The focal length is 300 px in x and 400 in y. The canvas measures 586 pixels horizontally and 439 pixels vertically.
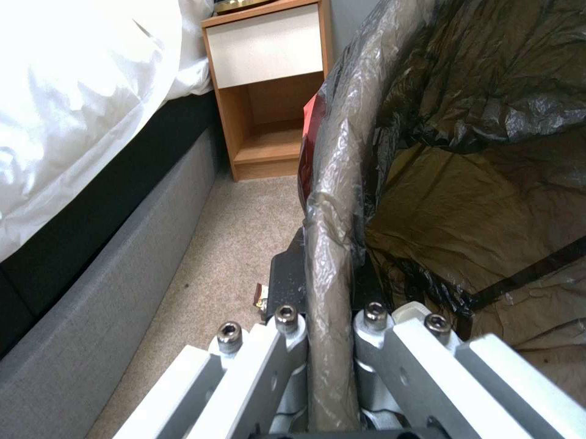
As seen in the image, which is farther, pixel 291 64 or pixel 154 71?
pixel 291 64

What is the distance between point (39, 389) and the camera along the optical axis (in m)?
0.472

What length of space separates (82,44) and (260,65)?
1.884 feet

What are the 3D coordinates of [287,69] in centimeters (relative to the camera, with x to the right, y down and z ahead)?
(-1.4, -36.9, 94.8)

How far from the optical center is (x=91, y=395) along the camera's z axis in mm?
552

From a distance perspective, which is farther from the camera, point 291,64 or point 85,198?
point 291,64

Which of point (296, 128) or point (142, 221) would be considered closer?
point (142, 221)

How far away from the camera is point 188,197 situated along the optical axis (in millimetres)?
877

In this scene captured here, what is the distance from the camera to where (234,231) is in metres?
0.827

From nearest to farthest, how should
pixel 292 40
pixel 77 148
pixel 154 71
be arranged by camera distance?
pixel 77 148 → pixel 154 71 → pixel 292 40

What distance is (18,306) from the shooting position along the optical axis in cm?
46.5

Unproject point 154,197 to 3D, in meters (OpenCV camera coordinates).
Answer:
(-0.344, -0.050, 0.745)

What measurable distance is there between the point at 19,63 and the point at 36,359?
0.334m

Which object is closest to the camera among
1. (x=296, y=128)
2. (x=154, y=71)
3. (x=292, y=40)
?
(x=154, y=71)

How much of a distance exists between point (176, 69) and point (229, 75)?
30.2 cm

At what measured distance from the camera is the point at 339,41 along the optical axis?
1136mm

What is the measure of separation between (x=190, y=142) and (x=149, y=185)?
0.692ft

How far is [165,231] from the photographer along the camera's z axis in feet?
2.486

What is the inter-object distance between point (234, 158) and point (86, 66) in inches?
25.92

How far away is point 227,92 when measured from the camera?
3.495 feet

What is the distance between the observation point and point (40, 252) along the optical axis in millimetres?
493

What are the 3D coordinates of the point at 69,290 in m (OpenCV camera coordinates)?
(-0.409, 0.091, 0.545)

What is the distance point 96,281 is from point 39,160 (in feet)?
0.660
